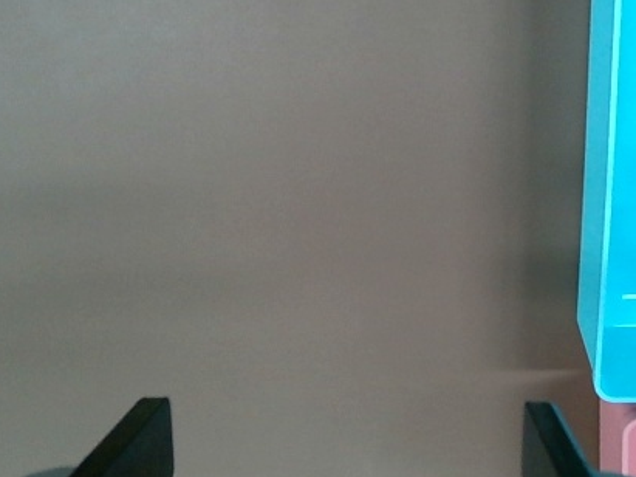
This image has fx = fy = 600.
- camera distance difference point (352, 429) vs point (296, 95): 8.6 centimetres
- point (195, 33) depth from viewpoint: 48.1 centimetres
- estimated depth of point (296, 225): 51.5 centimetres
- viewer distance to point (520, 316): 50.5 centimetres
